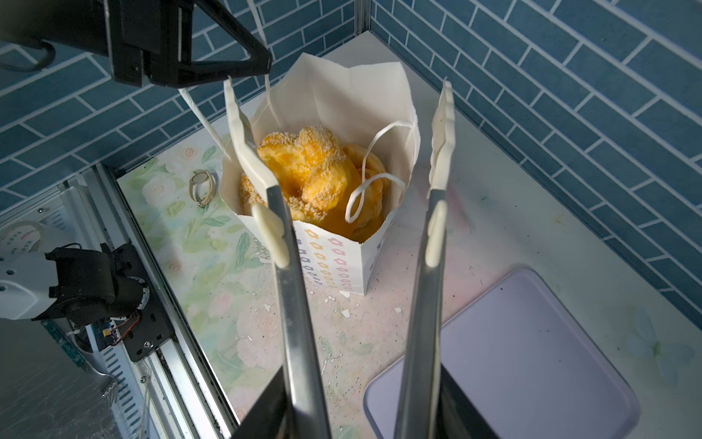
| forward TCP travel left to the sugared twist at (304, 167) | 212 millimetres |
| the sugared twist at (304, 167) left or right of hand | left |
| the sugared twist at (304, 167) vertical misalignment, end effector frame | up by 22 millimetres |
